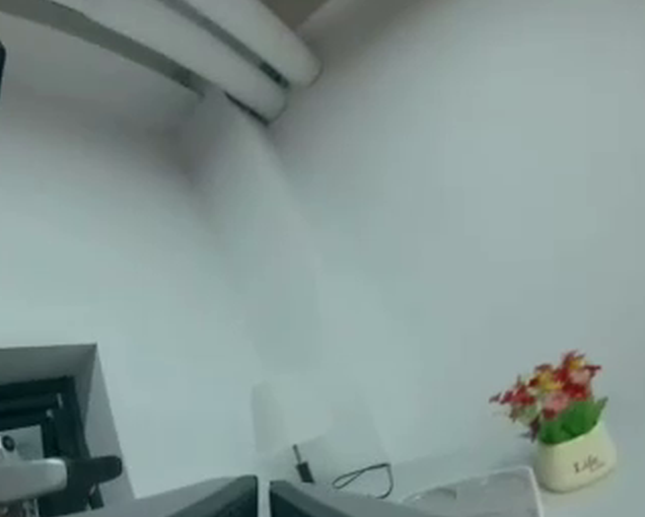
### From the camera, how far is pixel 282,51 (mm)? Roughly is fine.
1298 millimeters or so.

### nearer the camera? pixel 167,477 or pixel 106,63
Closer: pixel 167,477

### Tell me which of pixel 540,294 and pixel 514,505 sits nearer to the lens.
Pretty sure it's pixel 514,505.

### Does pixel 325,378 or pixel 459,74 sit farther from the camera?
pixel 459,74

### How far is pixel 325,378 away from pixel 167,477 (mm)? Roughly is fine.
About 588 millimeters.

### Distance from pixel 514,505 to pixel 106,63 (mm)? Roughly is fine.
They're about 1912 millimeters apart.

